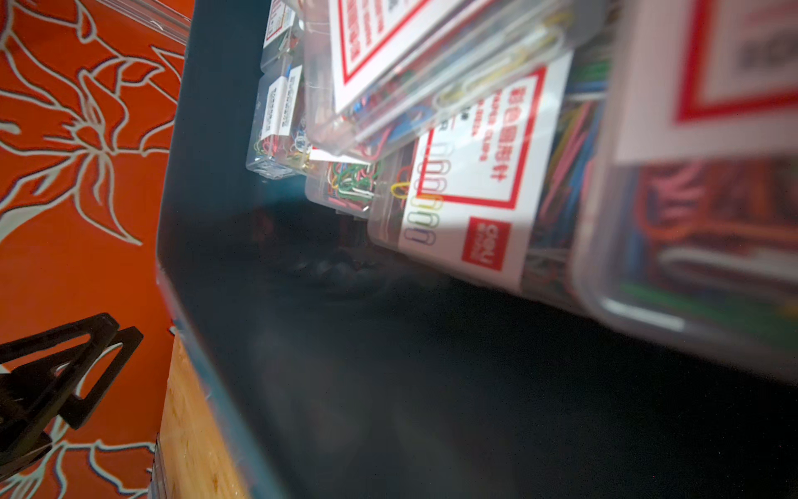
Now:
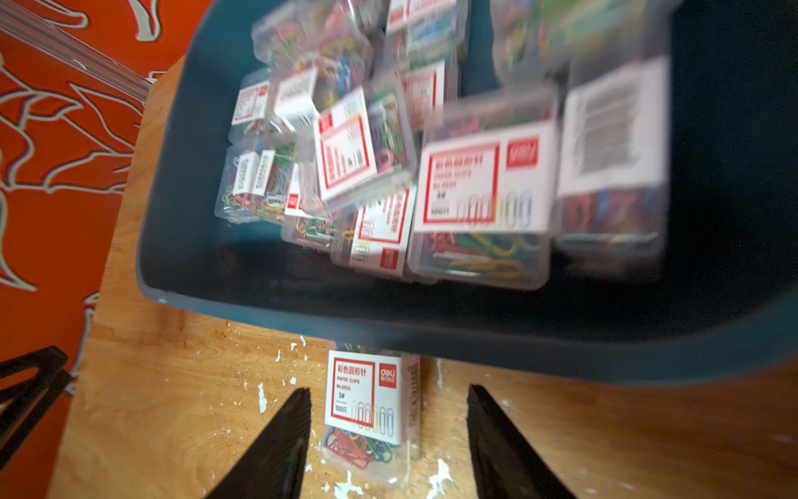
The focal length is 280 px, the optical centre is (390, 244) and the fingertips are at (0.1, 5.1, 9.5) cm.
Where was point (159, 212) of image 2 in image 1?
[179, 161]
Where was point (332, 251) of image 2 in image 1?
[371, 220]
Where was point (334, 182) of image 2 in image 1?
[360, 63]
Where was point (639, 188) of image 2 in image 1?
out of view
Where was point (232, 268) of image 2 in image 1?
[270, 238]
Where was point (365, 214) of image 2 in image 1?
[433, 145]
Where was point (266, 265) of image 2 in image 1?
[313, 236]
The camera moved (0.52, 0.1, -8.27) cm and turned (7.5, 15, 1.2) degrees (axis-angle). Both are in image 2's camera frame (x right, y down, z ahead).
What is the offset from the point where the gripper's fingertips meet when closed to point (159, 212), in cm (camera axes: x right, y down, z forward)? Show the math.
Same point in image 1: (179, 161)
Lens distortion: small
Corrected for the turn = (179, 161) rotated by (-7.5, -15, -1.2) degrees = (41, 188)
Disparity in x = 41 − 159 = -118 px
Pixels from centre = 41 − 390 = -349 px
Depth = (focal length × move right − pixels from centre × move ahead) / disparity = (280 × 0.52 − (-349) × (-8.27)) / (-118) = (145.6 − 2886.23) / (-118) = -2740.63 / (-118) = 23.2 cm
Right of the camera ≈ -19.3 cm
Down from the camera ≈ -2.5 cm
From the fingertips = (right, down, depth) − fingertips = (-19.3, -2.5, 23.2) − (0.1, 5.1, 9.5) = (-19.4, -7.6, 13.7) cm
Between the fingers? no
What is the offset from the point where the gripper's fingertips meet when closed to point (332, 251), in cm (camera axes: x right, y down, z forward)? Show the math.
Same point in image 1: (371, 220)
Lens distortion: small
Corrected for the turn = (371, 220) rotated by (-7.5, -15, -1.2) degrees = (294, 258)
Disparity in x = 294 − 332 = -38 px
Pixels from centre = 294 − 390 = -96 px
Depth = (focal length × move right − pixels from centre × move ahead) / disparity = (280 × 0.52 − (-96) × (-8.27)) / (-38) = (145.6 − 793.92) / (-38) = -648.32 / (-38) = 17.1 cm
Right of the camera = (x − centre x) × depth / focal length = (332 − 390) × 17.1 / 280 = -3.5 cm
Down from the camera = (y − centre y) × depth / focal length = (251 − 244) × 17.1 / 280 = 0.4 cm
From the fingertips = (right, down, depth) − fingertips = (-3.5, 0.4, 17.1) − (0.1, 5.1, 9.5) = (-3.6, -4.7, 7.6) cm
Between the fingers? no
